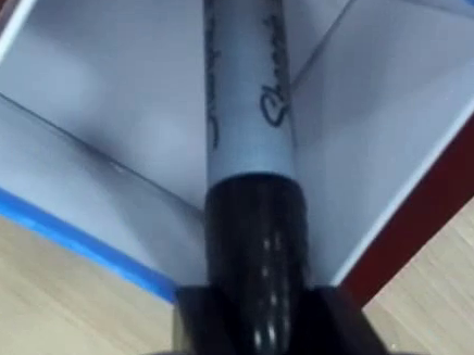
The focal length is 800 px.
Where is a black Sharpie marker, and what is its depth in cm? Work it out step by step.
Location: (254, 204)
Endpoints: (208, 157), (295, 156)
Size in the image = √((295 − 208)² + (157 − 156)²) = 87 px
Real size ≈ 2.0 cm
Depth = focal length × real size / size in the image = 800 × 2.0 / 87 = 18.4 cm
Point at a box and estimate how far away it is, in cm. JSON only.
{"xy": [80, 117], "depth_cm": 25.2}
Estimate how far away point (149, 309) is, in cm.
32.2
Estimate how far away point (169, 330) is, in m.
0.33
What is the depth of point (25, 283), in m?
0.31
